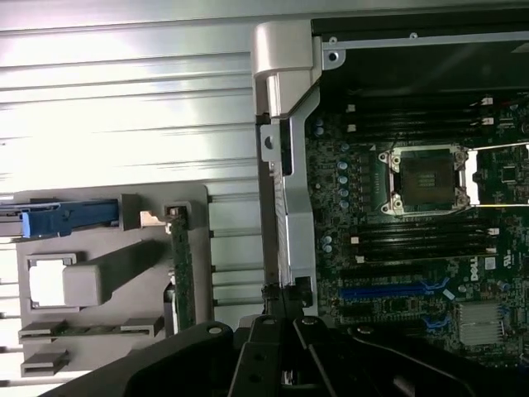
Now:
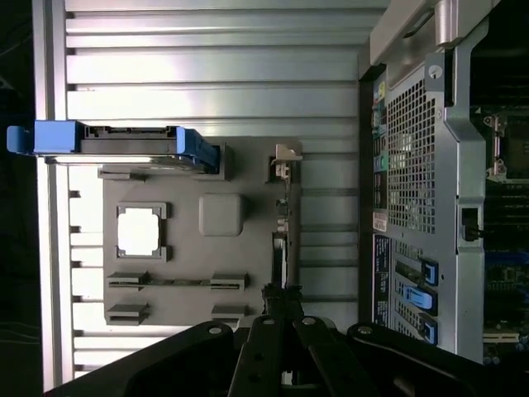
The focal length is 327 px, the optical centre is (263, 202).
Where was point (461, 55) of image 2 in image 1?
[295, 124]
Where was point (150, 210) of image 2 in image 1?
[60, 261]
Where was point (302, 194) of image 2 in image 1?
[213, 236]
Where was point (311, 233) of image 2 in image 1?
[223, 273]
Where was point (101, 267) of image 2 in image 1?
[19, 318]
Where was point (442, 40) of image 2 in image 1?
[273, 114]
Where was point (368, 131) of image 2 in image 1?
[267, 174]
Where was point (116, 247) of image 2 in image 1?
[29, 299]
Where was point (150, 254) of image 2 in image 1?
[63, 304]
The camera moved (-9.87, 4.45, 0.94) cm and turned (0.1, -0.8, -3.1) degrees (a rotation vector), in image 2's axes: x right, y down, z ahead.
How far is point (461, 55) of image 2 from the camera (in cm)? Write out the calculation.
In image 1: (295, 124)
Lens distortion: small
Corrected for the turn = (295, 124) rotated by (-0.1, 0.8, 3.1) degrees = (304, 126)
Parallax in x = 304 − 461 = -157 px
Pixels from centre = 304 − 263 = 41 px
Depth = (focal length × move right − pixels from centre × move ahead) / parallax = (327 × (-9.87) − 41 × 0.94) / (-157) = (-3227.49 − 38.54) / (-157) = -3266.03 / (-157) = 20.8 cm
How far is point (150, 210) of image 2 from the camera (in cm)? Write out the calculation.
In image 1: (60, 261)
Lens distortion: small
Corrected for the turn = (60, 261) rotated by (-0.1, 0.8, 3.1) degrees = (63, 250)
Parallax in x = 63 − 150 = -87 px
Pixels from centre = 63 − 263 = -200 px
Depth = (focal length × move right − pixels from centre × move ahead) / parallax = (327 × (-9.87) − (-200) × 0.94) / (-87) = (-3227.49 − (-188)) / (-87) = -3039.49 / (-87) = 34.9 cm
